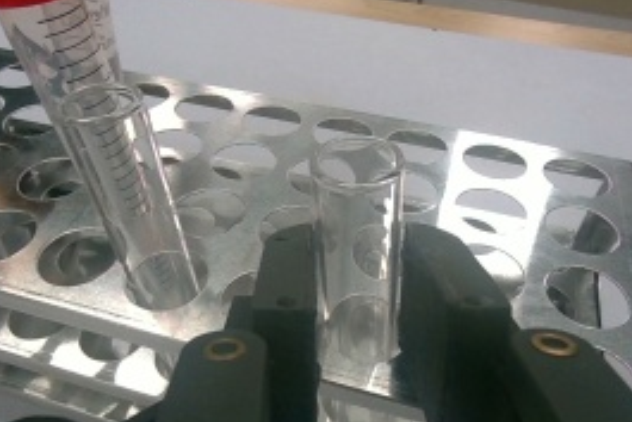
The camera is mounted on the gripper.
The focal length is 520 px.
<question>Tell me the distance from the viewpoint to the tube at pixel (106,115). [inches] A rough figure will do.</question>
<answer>about 4 inches</answer>
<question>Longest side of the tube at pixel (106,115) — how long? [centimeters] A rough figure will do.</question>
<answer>about 5 centimeters</answer>
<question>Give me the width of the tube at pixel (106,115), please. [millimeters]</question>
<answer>about 15 millimeters</answer>
